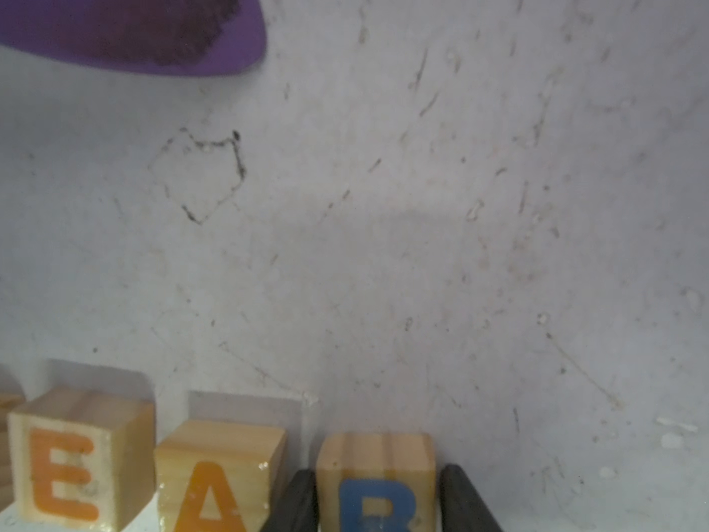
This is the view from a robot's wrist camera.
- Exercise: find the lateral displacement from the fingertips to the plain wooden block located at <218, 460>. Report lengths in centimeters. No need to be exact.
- 4 centimeters left, more or less.
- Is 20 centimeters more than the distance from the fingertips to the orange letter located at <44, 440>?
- yes
